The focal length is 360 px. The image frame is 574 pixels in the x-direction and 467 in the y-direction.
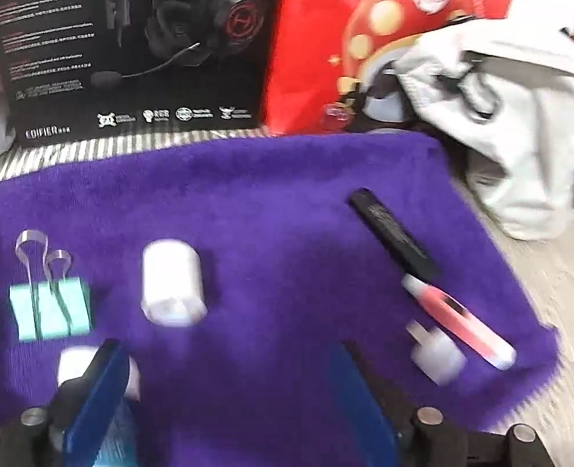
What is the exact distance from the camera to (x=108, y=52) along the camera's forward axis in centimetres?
20.3

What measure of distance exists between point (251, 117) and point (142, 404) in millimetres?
234

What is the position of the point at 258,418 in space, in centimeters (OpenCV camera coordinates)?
(-1.1, 8.6, 14.9)

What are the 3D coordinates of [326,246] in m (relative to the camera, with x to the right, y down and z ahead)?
(0.025, 0.008, 0.223)

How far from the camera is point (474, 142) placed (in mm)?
225

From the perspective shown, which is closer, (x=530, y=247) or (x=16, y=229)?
(x=16, y=229)

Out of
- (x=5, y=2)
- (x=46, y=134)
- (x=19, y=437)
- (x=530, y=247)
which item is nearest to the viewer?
(x=19, y=437)

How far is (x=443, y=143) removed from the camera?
10.83 inches

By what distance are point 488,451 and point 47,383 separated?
18.1cm

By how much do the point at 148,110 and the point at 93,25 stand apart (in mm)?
83

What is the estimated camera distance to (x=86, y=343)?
0.150 metres

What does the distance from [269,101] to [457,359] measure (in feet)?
0.768

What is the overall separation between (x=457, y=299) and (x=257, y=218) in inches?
5.72

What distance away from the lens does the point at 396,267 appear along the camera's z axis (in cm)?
22.4

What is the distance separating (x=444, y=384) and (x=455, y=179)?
0.686 ft

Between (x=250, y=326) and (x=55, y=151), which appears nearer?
(x=250, y=326)

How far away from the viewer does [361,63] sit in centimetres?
24.9

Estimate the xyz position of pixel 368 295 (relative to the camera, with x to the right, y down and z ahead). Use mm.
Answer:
(49, 36, 206)

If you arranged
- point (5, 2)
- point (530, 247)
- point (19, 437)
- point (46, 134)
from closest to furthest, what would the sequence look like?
1. point (19, 437)
2. point (5, 2)
3. point (46, 134)
4. point (530, 247)

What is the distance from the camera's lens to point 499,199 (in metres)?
0.271

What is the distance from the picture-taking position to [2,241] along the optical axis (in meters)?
0.159

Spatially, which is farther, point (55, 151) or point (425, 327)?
point (55, 151)

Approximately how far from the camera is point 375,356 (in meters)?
0.182
